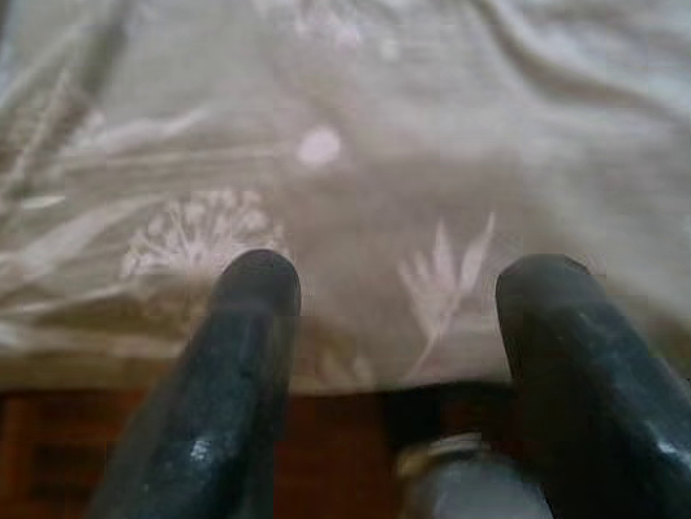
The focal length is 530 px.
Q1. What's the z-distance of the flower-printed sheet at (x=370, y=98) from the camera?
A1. Somewhere near 10.8 inches.

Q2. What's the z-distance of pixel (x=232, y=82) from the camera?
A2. Somewhere near 11.1 inches.

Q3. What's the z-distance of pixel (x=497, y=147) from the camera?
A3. Somewhere near 10.5 inches.

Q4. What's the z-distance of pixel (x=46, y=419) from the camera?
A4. Somewhere near 32.3 inches.

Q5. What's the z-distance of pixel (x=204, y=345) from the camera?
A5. Somewhere near 2.7 inches.

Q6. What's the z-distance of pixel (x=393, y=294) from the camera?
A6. Somewhere near 10.5 inches.

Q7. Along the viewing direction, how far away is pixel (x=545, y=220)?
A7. Somewhere near 10.2 inches.

